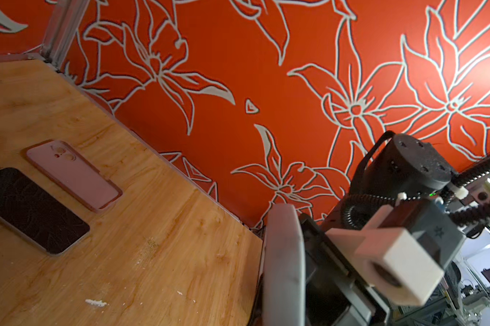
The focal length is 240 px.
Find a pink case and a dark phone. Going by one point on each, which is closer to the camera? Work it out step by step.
Pink case: at (73, 179), depth ~ 45.3 cm
Dark phone: at (25, 208), depth ~ 36.9 cm
Depths: 36.9 < 45.3
Closer to the camera: dark phone
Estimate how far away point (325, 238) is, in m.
0.196
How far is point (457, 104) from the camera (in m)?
0.638
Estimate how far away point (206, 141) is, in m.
0.726
